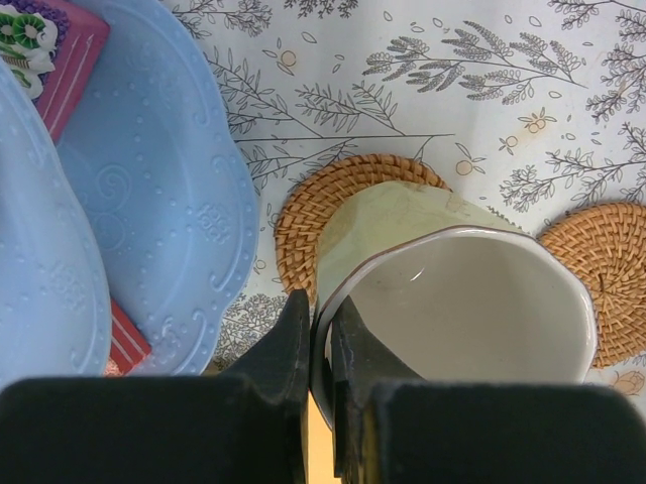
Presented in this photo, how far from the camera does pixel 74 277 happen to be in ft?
0.430

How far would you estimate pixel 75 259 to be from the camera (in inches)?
5.07

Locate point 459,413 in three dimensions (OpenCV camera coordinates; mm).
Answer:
(10, 13, 32)

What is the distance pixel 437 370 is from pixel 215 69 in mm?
178

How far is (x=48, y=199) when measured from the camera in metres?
0.126

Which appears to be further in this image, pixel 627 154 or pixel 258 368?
pixel 627 154

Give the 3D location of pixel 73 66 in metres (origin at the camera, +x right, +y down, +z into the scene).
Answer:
(-0.117, -0.082, 0.204)

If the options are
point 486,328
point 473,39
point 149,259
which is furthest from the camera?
point 149,259

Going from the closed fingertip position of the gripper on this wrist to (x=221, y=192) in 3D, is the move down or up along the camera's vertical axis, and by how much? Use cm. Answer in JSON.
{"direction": "up", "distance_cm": 4.6}

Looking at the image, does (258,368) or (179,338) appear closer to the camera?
(258,368)

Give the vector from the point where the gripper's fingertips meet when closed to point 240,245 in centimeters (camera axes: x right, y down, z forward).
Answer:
(-4.3, -1.8, 8.0)

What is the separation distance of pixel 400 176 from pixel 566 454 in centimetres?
20.8

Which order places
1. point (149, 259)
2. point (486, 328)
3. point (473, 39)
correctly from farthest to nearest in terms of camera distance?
1. point (149, 259)
2. point (473, 39)
3. point (486, 328)

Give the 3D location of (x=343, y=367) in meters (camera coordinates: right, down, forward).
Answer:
(0.004, 0.024, 0.084)

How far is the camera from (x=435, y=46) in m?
0.217

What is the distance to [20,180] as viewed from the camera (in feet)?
0.426

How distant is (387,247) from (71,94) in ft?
0.618

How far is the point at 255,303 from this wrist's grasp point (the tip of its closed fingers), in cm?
11.6

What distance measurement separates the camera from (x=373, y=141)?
23.0 cm

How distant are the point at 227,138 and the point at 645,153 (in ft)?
0.715

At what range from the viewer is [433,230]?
120 mm

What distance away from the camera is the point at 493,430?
0.101 ft

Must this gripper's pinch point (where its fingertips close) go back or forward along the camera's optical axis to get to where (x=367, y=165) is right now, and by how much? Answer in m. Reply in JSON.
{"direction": "forward", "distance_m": 0.081}

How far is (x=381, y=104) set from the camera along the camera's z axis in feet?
0.739

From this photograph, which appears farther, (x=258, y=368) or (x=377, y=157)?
(x=377, y=157)

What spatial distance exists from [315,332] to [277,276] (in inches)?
5.94

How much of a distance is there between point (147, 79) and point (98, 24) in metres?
0.030
